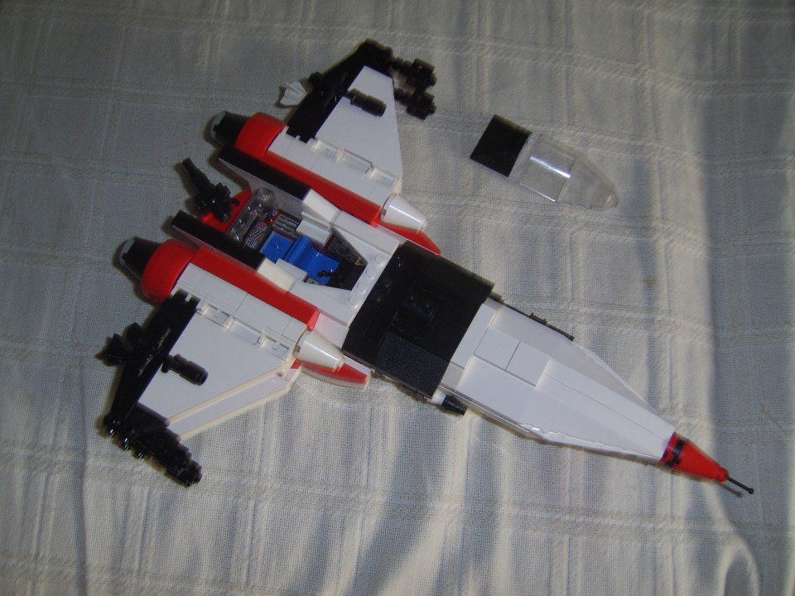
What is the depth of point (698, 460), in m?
0.389
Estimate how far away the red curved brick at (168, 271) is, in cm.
42.0
